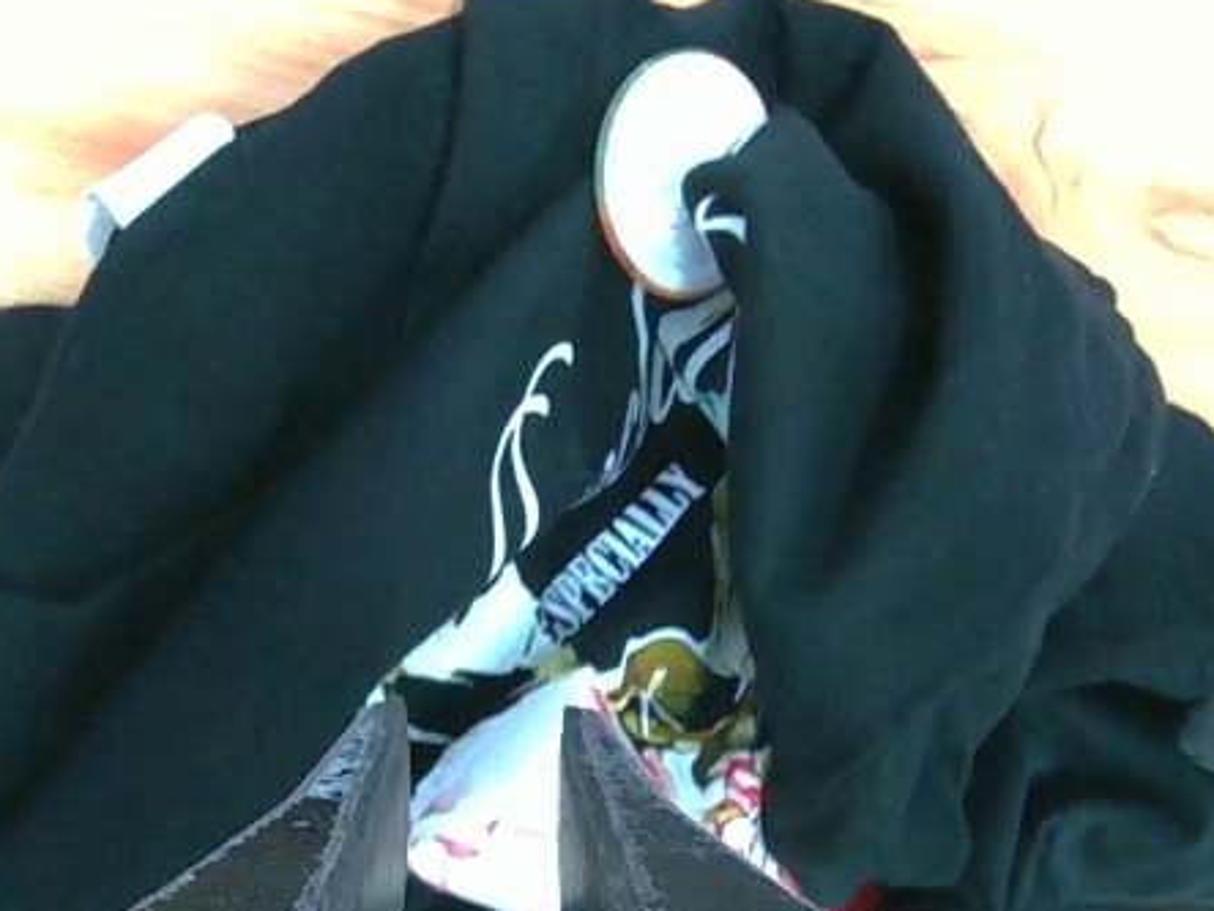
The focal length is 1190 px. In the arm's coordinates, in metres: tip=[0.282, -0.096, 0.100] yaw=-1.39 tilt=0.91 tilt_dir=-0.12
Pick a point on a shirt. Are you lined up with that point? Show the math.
Shirt: pixel (214, 417)
Going straight down, the gripper lands at: (389, 690)
Error right in the image ≈ -0.027 m
Error up in the image ≈ 0.043 m
Image right, in the arm's axes = (cos(yaw), sin(yaw)) = (cos(-1.39), sin(-1.39)) = (0.180, -0.984)
Image up, in the arm's axes = (-sin(yaw), cos(yaw)) = (0.984, 0.180)
Move = error right * image right + error up * image up = -0.027 * (0.180, -0.984) + 0.043 * (0.984, 0.180) = (0.037, 0.034) m
New position = tip + move = (0.282, -0.096) + (0.037, 0.034) = (0.319, -0.062) m
Distance to move = sqrt(0.037^2 + 0.034^2) = 0.050 m
Lined up (within 0.02 m)? 0.050 >= 0.02, so no
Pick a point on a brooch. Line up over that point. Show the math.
Brooch: pixel (673, 165)
Going straight down, the gripper lands at: (389, 690)
Error right in the image ≈ 0.048 m
Error up in the image ≈ 0.088 m
Image right, in the arm's axes = (cos(yaw), sin(yaw)) = (cos(-1.39), sin(-1.39)) = (0.180, -0.984)
Image up, in the arm's axes = (-sin(yaw), cos(yaw)) = (0.984, 0.180)
Move = error right * image right + error up * image up = 0.048 * (0.180, -0.984) + 0.088 * (0.984, 0.180) = (0.095, -0.031) m
New position = tip + move = (0.282, -0.096) + (0.095, -0.031) = (0.377, -0.127) m
Distance to move = sqrt(0.095^2 + (-0.031)^2) = 0.100 m
Lined up before the move (within 0.02 m)? 0.100 >= 0.02, so no
